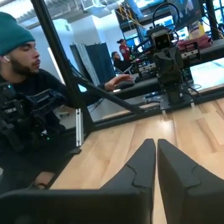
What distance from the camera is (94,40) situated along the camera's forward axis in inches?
196.09

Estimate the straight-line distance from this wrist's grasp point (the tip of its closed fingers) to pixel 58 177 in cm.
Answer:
51.3

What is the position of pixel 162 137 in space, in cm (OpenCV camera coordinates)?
(14.5, 7.3, 55.9)

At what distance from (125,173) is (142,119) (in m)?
0.71

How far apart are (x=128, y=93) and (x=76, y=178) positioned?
67.2cm

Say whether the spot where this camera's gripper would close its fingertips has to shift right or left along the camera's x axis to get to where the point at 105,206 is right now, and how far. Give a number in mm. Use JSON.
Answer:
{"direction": "left", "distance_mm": 25}

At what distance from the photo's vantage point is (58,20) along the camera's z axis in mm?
5003

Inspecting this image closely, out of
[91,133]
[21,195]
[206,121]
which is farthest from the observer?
[91,133]

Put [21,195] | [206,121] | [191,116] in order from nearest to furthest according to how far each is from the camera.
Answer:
[21,195], [206,121], [191,116]

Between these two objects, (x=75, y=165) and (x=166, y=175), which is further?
(x=75, y=165)

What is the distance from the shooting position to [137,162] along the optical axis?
7.5cm

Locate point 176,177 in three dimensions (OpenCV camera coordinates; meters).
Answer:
(0.023, 0.023, 0.068)

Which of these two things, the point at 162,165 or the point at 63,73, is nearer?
the point at 162,165

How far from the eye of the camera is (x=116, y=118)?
33.02 inches

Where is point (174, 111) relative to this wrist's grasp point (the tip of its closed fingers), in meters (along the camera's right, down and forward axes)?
(0.206, -0.020, 0.613)

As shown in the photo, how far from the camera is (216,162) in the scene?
1.237 feet

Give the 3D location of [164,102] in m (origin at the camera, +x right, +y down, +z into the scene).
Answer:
(0.207, -0.035, 0.774)

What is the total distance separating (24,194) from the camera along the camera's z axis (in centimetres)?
3.7

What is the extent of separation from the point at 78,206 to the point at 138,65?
0.60m

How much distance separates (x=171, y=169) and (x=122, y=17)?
5213 millimetres

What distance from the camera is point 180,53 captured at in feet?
1.76

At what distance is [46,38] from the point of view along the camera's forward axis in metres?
0.74

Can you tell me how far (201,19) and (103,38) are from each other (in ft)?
14.11

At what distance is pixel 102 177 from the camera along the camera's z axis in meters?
0.48

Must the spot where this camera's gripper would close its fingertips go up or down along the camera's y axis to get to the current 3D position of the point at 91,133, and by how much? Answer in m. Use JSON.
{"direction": "down", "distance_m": 0.066}

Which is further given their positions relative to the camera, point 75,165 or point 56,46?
point 56,46

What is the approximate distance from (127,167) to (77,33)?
5325 mm
